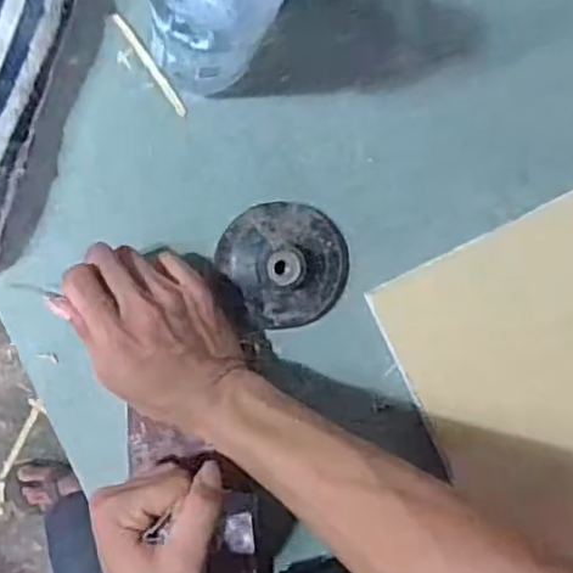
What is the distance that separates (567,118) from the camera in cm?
51.3

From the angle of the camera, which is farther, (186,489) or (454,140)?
(454,140)

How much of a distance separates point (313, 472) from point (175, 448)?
12.1cm

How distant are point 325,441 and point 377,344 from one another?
13.5 cm

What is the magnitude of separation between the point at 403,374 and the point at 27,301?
262mm

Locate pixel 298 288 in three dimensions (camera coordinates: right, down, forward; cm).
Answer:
(0.6, 0.2, 48.7)

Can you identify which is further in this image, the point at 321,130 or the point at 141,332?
the point at 321,130

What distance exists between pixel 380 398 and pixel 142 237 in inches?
7.82

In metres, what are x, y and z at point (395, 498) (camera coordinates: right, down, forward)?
(0.053, 0.105, 0.368)

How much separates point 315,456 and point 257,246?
15.1 cm

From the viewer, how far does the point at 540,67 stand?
0.513m

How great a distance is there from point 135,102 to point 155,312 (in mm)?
151

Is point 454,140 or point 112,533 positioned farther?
point 454,140

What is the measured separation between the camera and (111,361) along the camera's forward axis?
0.417 m

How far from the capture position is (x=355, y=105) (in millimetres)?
513

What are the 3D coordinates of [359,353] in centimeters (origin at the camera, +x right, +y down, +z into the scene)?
(4.9, 4.7, 52.0)

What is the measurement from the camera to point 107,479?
492mm

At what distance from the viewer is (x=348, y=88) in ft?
1.679

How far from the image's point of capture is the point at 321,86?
50.9cm

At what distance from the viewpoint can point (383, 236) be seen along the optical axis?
0.518 m

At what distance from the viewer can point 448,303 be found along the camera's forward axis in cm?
52.8
